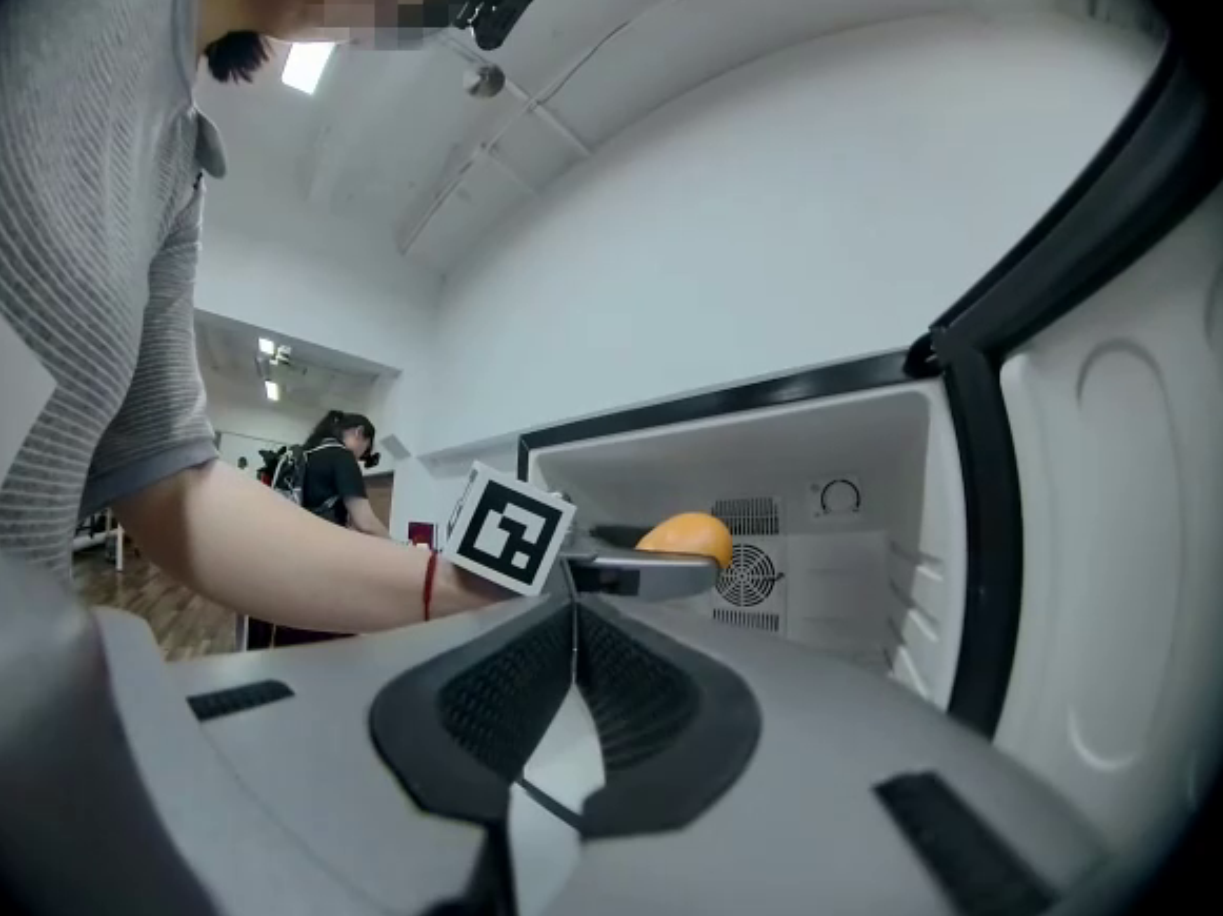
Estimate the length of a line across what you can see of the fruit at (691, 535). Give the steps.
Actual size ≈ 6.3 cm
Endpoints: (655, 527), (731, 545)
Apparent size = √((731 - 655)² + (545 - 527)²) = 78 px
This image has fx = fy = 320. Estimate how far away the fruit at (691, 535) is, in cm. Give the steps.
Depth = focal length · actual size / apparent size = 320 · 6.3 / 78 = 25.8 cm
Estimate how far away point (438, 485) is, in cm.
214.2
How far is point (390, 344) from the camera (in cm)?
219.6
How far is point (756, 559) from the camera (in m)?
0.367
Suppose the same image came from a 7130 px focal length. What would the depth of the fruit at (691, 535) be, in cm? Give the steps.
Depth = focal length · actual size / apparent size = 7130 · 6.3 / 78 = 575.9 cm
